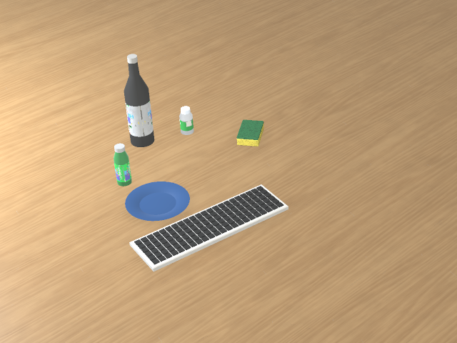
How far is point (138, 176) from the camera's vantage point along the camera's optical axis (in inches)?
98.08

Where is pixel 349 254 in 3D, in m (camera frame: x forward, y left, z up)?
(2.166, -0.315, -0.215)

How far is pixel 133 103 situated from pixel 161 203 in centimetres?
35.0

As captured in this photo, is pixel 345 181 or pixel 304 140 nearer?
pixel 345 181

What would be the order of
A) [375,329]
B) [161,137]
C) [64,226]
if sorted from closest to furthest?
[375,329] < [64,226] < [161,137]

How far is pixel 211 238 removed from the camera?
2.218 metres

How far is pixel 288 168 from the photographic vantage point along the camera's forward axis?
249.2 centimetres

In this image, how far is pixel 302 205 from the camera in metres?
2.342

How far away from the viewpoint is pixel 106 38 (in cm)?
326.1

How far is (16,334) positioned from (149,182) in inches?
25.80

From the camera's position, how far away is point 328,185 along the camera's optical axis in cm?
241.3

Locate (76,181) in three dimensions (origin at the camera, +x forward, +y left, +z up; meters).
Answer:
(2.487, 0.454, -0.029)

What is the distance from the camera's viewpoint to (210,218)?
2286mm

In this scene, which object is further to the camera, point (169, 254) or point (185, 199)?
point (185, 199)

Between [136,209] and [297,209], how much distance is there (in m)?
0.454

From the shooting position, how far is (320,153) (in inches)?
100.24

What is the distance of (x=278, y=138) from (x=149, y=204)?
499 millimetres
